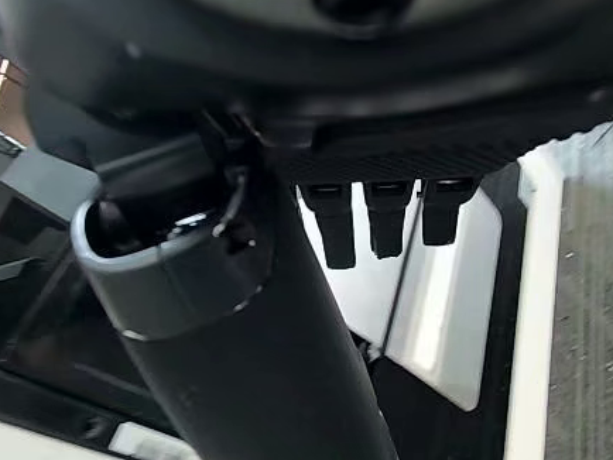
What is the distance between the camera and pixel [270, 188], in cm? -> It's roughly 6.6 cm from the lens.
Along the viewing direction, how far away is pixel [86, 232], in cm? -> Close to 6.3 cm.
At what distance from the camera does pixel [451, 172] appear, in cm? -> Approximately 7.6 cm.
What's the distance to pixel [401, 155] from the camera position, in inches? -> 2.6 in, roughly.
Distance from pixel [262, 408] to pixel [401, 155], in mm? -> It's about 47 mm.
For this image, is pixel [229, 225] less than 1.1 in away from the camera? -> no
